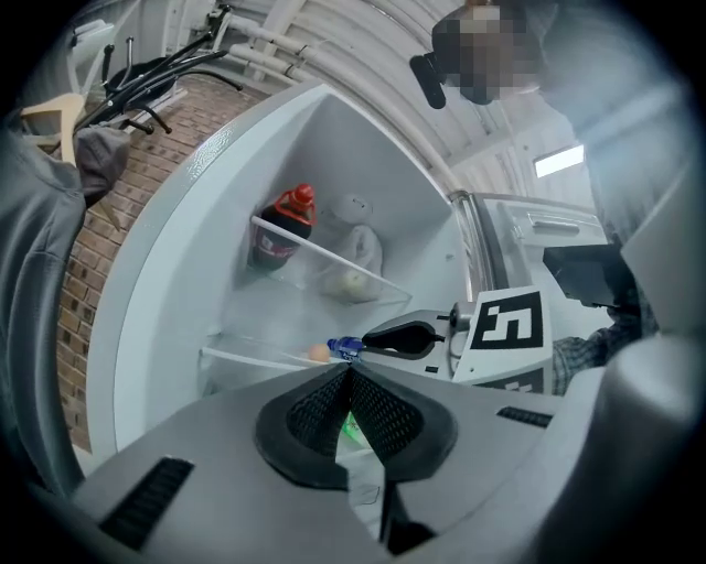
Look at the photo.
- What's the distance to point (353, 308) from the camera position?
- Maybe 60.8 centimetres.
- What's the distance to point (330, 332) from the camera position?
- Maybe 56.6 centimetres.
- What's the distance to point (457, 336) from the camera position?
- Maybe 14.4 centimetres.
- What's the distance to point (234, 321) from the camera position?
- Maybe 39.4 centimetres.
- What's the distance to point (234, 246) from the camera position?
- Maybe 20.6 centimetres.
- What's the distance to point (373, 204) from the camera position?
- Maybe 42.7 centimetres.
